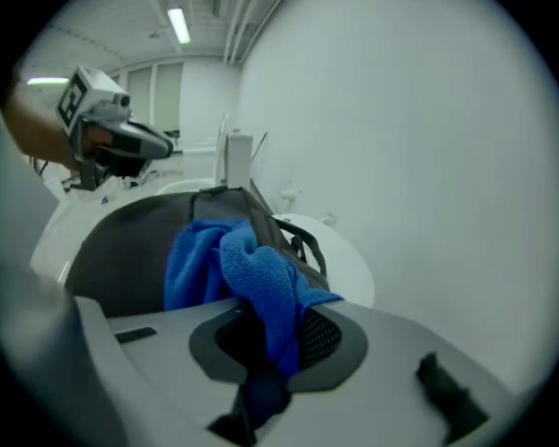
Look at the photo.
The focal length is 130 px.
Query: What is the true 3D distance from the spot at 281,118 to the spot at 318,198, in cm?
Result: 81.3 centimeters
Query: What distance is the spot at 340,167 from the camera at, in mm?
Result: 565 millimeters
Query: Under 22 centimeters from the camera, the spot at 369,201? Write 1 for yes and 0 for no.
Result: 0
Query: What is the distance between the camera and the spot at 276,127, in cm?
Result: 105.7 centimeters
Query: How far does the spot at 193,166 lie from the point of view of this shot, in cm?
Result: 137.0 centimeters
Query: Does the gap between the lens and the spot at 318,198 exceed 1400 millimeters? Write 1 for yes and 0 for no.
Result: 0
